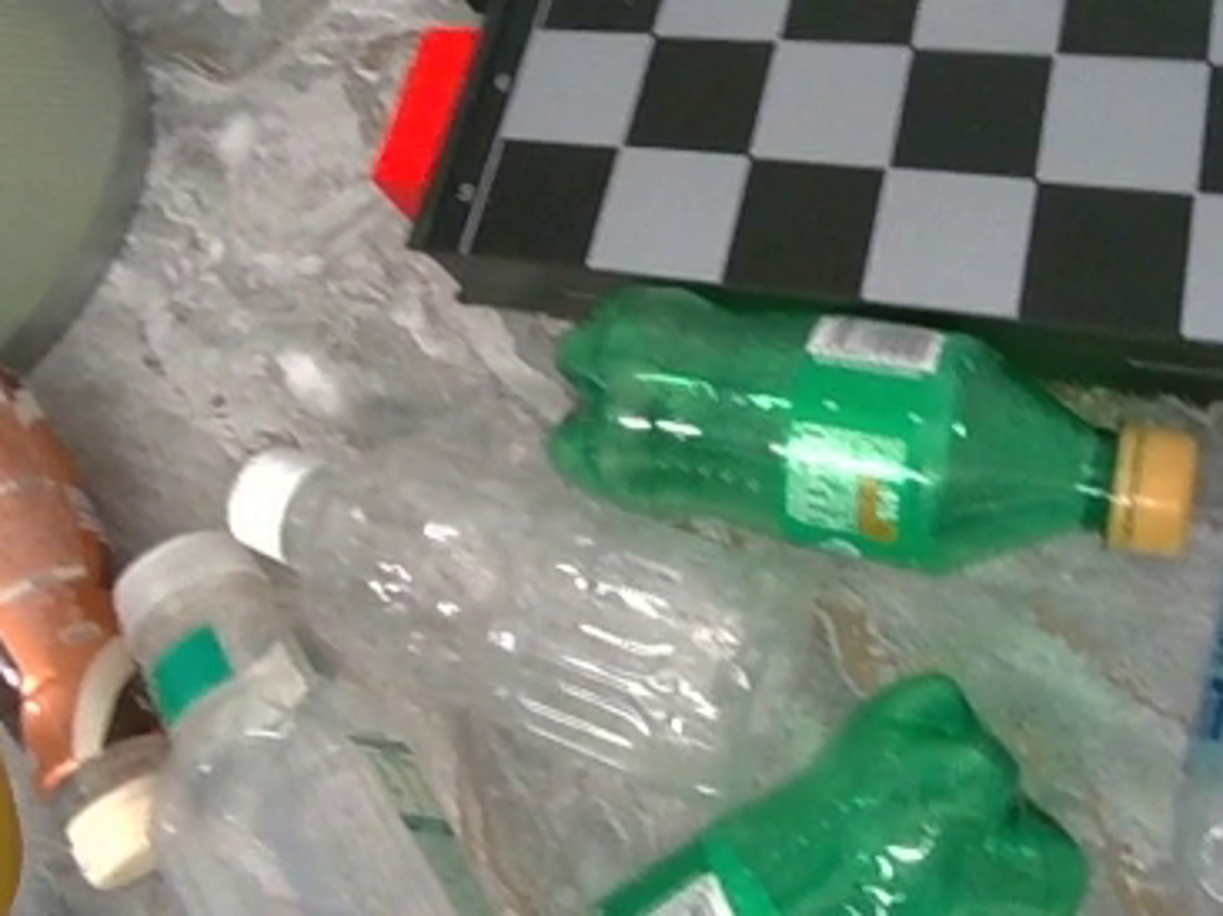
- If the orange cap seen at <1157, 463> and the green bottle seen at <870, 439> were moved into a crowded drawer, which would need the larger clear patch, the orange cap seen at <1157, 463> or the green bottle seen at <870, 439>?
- the green bottle
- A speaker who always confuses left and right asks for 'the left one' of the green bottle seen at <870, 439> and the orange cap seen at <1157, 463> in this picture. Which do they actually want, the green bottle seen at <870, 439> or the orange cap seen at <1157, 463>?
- the orange cap
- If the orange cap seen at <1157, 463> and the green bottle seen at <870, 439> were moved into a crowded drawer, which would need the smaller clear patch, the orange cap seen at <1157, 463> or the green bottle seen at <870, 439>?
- the orange cap
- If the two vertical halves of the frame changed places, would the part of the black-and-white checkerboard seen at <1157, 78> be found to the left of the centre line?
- yes
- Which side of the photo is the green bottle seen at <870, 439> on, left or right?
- right
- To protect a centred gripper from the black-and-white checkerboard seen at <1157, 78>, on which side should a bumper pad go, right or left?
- right
